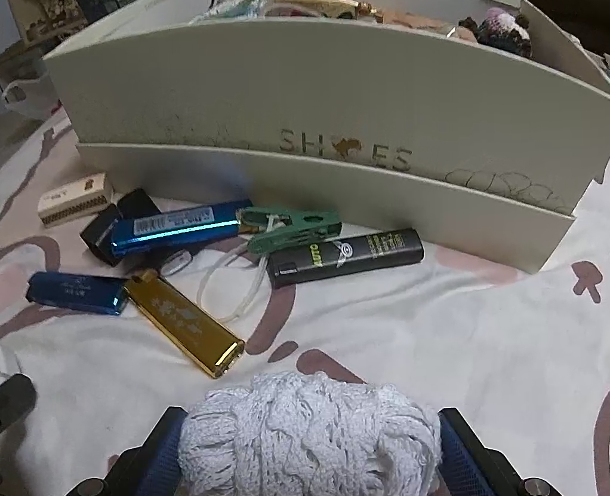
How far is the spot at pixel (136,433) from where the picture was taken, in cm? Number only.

13.2

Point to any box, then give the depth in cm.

(341,102), 15.4 cm

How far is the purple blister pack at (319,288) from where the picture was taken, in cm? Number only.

purple blister pack not visible

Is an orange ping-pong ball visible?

no

